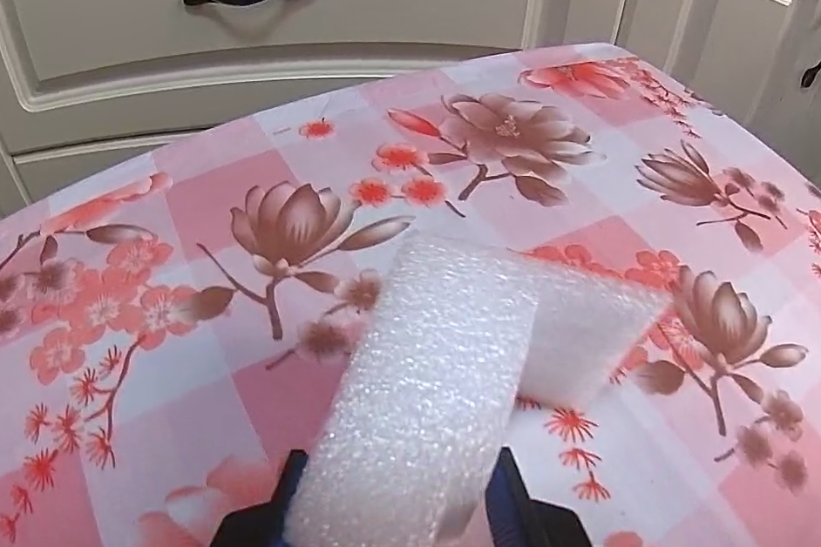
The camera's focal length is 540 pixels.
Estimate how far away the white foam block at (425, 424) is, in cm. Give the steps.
Actual size ≈ 3.5 cm
Opposite edges: (338, 388), (498, 454)
Apparent size = √((498 - 338)² + (454 - 388)²) = 173 px
Depth = focal length · actual size / apparent size = 540 · 3.5 / 173 = 10.9 cm
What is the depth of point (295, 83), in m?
0.507
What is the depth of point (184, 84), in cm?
49.9
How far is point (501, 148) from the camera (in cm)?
24.4
